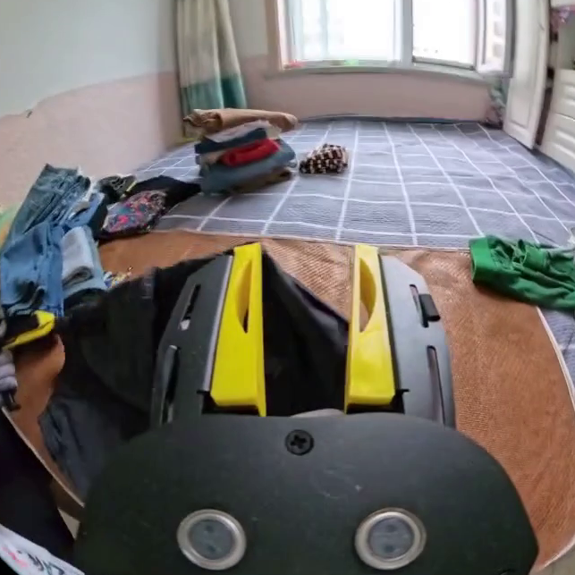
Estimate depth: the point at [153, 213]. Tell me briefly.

The point at [153, 213] sits about 1057 millimeters away.

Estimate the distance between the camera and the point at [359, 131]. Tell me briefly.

Roughly 1843 millimeters from the viewpoint.

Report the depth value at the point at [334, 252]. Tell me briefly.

Estimated at 777 millimeters.

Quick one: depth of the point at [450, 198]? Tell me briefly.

Approximately 918 millimeters.

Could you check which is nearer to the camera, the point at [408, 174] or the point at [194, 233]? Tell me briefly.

Going with the point at [194, 233].

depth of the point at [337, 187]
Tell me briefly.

I'd estimate 1102 millimeters.

